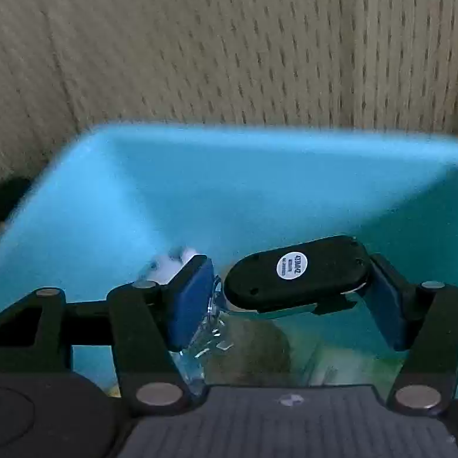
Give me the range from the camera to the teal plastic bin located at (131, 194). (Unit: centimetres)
Estimated at 29.5 centimetres.
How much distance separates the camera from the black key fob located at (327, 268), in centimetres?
That's 12.6 centimetres.
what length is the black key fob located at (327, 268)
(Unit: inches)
About 1.7 inches.
